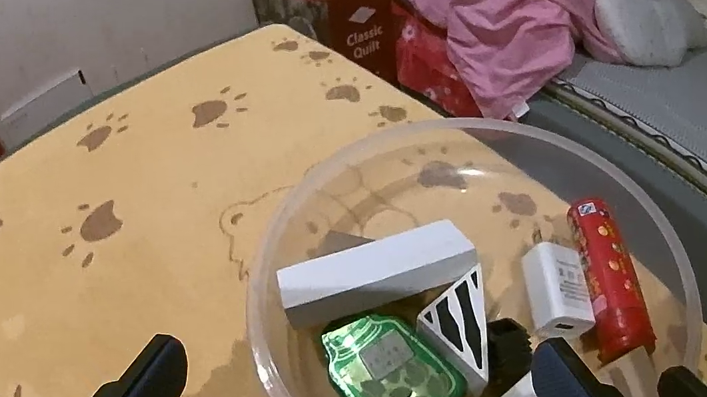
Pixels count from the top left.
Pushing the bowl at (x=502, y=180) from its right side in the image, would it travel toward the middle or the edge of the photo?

the middle

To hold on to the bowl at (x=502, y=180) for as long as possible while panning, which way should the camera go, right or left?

right

